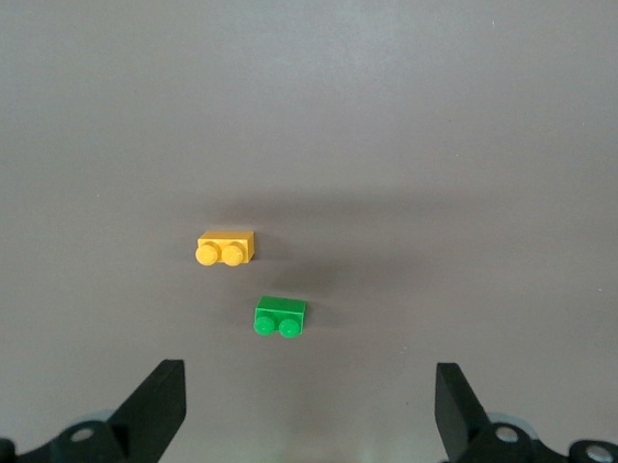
<question>Which direction and how far sideways to align the fingertips with the yellow block?
(a) 12 centimetres right (b) 12 centimetres left</question>
<answer>b</answer>
<question>Measured only along the gripper's pointing direction, how far away from the fingertips is the yellow block?
(a) 50 centimetres (b) 35 centimetres</question>
<answer>b</answer>
